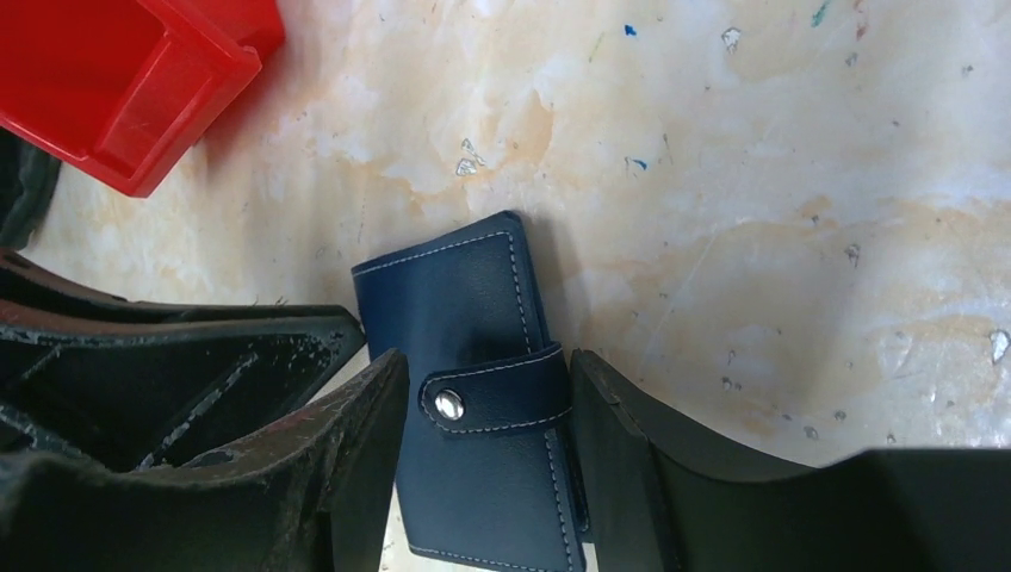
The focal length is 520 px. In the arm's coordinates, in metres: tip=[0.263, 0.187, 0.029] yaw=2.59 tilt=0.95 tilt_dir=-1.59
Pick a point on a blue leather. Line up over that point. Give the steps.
Blue leather: at (447, 292)
Spot straight below the gripper: (492, 360)
Gap right in the picture ≈ -0.020 m
Gap up in the picture ≈ 0.018 m
Picture right, in the arm's axes = (cos(yaw), sin(yaw)) = (cos(2.59), sin(2.59)) = (-0.852, 0.524)
Picture up, in the arm's axes = (-sin(yaw), cos(yaw)) = (-0.524, -0.852)
Move = gap right × picture right + gap up × picture up = -0.020 × (-0.852, 0.524) + 0.018 × (-0.524, -0.852) = (0.008, -0.026) m
Target = tip + move = (0.263, 0.187) + (0.008, -0.026) = (0.271, 0.161) m
Length of the move = √(0.008² + (-0.026)²) = 0.027 m
Lined up to begin with (within 0.02 m)? 0.027 ≥ 0.02, so no
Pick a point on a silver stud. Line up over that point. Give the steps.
Silver stud: at (447, 399)
Spot straight below the gripper: (492, 360)
Gap right in the picture ≈ -0.013 m
Gap up in the picture ≈ -0.013 m
Picture right, in the arm's axes = (cos(yaw), sin(yaw)) = (cos(2.59), sin(2.59)) = (-0.852, 0.524)
Picture up, in the arm's axes = (-sin(yaw), cos(yaw)) = (-0.524, -0.852)
Move = gap right × picture right + gap up × picture up = -0.013 × (-0.852, 0.524) + (-0.013) × (-0.524, -0.852) = (0.018, 0.004) m
Target = tip + move = (0.263, 0.187) + (0.018, 0.004) = (0.281, 0.191) m
Length of the move = √(0.018² + 0.004²) = 0.018 m
Lined up to begin with (within 0.02 m)? 0.018 < 0.02, so yes
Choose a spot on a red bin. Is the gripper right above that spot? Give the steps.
Red bin: at (106, 48)
Spot straight below the gripper: (492, 360)
Gap right in the picture ≈ -0.217 m
Gap up in the picture ≈ 0.126 m
Picture right, in the arm's axes = (cos(yaw), sin(yaw)) = (cos(2.59), sin(2.59)) = (-0.852, 0.524)
Picture up, in the arm's axes = (-sin(yaw), cos(yaw)) = (-0.524, -0.852)
Move = gap right × picture right + gap up × picture up = -0.217 × (-0.852, 0.524) + 0.126 × (-0.524, -0.852) = (0.119, -0.221) m
Target = tip + move = (0.263, 0.187) + (0.119, -0.221) = (0.382, -0.034) m
Length of the move = √(0.119² + (-0.221)²) = 0.251 m
Lined up (within 0.02 m)? 0.251 ≥ 0.02, so no
